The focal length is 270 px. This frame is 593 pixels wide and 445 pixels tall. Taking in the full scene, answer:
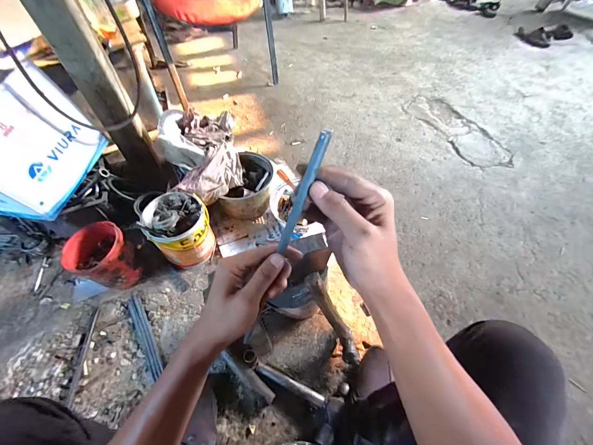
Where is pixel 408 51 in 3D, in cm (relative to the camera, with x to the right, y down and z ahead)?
(79.3, -120.9, 192.4)

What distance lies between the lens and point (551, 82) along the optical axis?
1712mm

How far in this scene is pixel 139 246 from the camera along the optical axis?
3.147ft

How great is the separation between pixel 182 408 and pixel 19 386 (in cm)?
80.1

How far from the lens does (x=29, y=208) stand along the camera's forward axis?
761 mm

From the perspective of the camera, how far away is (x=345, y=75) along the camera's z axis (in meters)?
1.71

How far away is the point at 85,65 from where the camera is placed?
767 millimetres

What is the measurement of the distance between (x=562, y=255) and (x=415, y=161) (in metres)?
0.63

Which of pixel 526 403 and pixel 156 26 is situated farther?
pixel 156 26

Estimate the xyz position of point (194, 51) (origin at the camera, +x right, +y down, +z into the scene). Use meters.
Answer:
(-0.661, -1.107, 1.757)

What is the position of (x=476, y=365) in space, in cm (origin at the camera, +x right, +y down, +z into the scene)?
(23.2, 18.4, 35.0)

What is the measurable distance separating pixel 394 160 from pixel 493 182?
42.5 centimetres

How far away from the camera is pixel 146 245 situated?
3.158 ft

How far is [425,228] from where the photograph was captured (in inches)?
40.19

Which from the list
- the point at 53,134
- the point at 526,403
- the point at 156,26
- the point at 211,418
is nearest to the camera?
the point at 526,403

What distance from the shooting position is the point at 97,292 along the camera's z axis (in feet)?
2.80

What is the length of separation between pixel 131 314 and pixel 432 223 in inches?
42.45

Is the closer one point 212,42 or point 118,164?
point 118,164

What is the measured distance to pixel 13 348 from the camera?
770 millimetres

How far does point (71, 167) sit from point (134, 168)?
0.25m

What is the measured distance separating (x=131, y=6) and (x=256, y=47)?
94.3 cm

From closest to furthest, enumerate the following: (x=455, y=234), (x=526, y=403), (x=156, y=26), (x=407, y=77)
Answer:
1. (x=526, y=403)
2. (x=455, y=234)
3. (x=156, y=26)
4. (x=407, y=77)

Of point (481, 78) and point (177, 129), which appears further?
point (481, 78)
